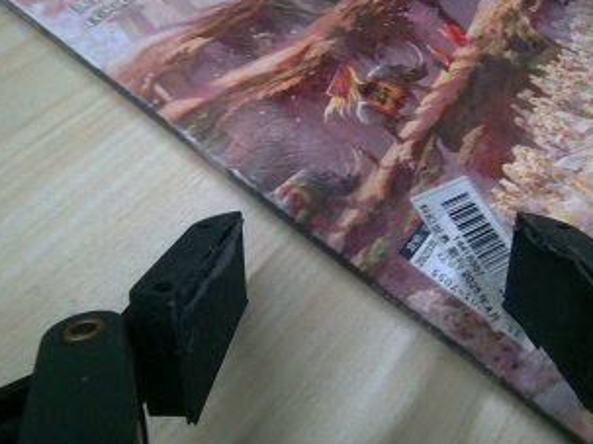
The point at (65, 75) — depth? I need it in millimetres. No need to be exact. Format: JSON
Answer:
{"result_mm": 141}
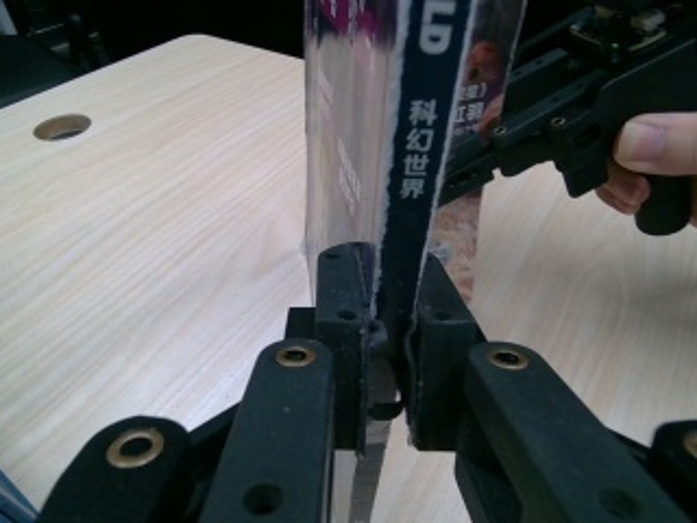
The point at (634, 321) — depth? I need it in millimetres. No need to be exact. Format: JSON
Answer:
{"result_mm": 276}
